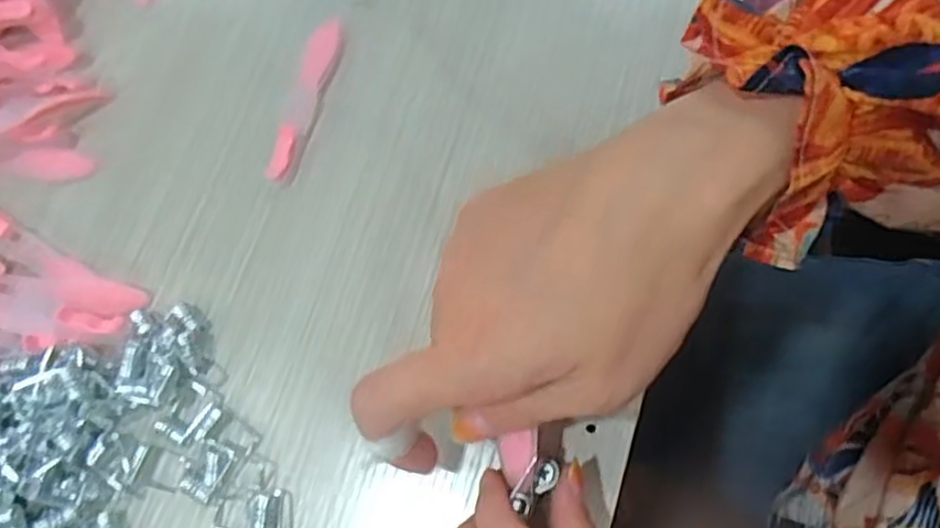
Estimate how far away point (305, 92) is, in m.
0.322
